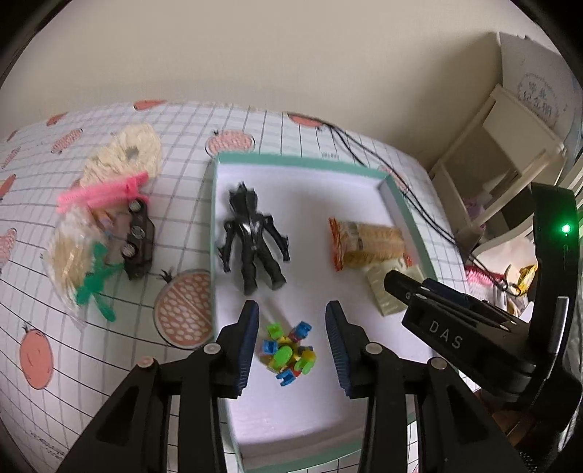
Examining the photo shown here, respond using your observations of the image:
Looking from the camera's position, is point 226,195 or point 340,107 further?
point 340,107

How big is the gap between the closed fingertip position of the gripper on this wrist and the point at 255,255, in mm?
78

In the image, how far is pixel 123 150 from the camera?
0.568 feet

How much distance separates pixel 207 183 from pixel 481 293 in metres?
0.46

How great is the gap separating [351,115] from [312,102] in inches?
3.27

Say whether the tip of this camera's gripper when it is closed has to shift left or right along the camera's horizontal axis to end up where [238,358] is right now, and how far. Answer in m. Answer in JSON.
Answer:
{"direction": "left", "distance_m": 0.018}

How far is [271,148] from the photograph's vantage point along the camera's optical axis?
281 mm

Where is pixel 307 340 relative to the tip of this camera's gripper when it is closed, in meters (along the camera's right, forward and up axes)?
(0.015, 0.047, -0.040)

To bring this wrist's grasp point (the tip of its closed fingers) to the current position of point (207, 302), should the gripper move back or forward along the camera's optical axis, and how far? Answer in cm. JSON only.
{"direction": "forward", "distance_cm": 4.2}

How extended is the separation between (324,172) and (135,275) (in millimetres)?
235

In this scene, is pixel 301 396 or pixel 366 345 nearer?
pixel 366 345

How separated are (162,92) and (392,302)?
51.8 centimetres

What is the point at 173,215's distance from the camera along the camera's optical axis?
19.9 cm

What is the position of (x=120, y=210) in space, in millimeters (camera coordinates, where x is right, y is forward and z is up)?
(-172, 175, 41)

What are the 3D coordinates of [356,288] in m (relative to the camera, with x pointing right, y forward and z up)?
(0.065, 0.212, -0.038)

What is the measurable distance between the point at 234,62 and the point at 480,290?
0.59 m

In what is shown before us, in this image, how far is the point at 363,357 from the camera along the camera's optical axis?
0.07m

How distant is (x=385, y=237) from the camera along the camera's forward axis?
22.1 centimetres

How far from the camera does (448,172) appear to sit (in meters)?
0.44

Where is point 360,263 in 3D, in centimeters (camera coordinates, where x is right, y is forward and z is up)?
(6.9, 21.2, -1.3)

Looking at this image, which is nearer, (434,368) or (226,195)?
(434,368)

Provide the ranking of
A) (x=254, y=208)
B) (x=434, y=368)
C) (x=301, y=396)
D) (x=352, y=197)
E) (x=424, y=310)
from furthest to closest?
(x=352, y=197) → (x=254, y=208) → (x=301, y=396) → (x=424, y=310) → (x=434, y=368)

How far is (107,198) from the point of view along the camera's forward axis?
0.15 metres

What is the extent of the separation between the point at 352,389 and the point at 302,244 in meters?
0.16

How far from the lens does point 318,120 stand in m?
0.35

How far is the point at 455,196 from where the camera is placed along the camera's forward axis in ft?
1.23

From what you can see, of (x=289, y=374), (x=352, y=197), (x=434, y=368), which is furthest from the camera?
(x=352, y=197)
